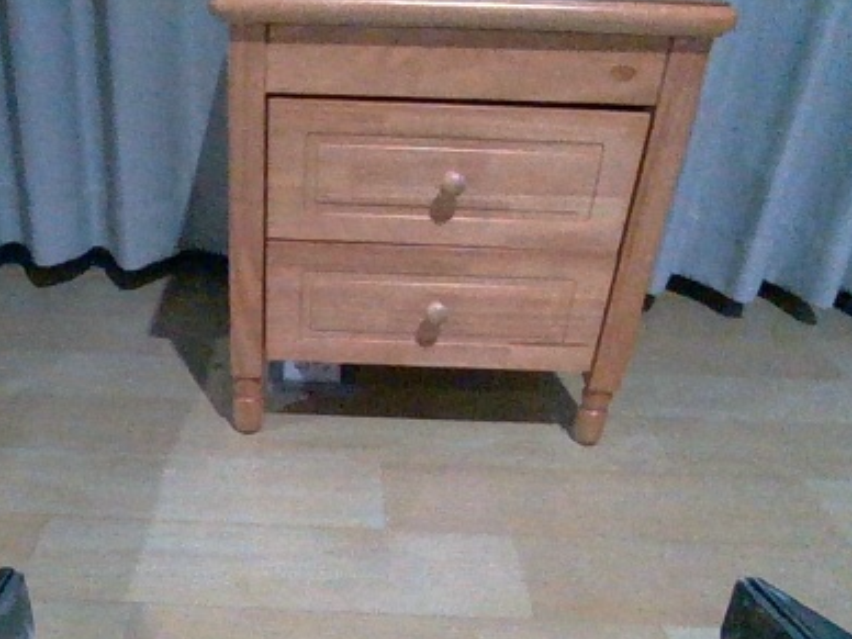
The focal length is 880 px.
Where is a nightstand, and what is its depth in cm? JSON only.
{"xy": [460, 132], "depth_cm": 84.8}
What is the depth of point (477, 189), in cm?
87.4
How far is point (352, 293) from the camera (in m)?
0.935
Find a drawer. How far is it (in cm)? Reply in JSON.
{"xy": [391, 172], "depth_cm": 86.8}
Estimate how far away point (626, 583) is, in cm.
84.3
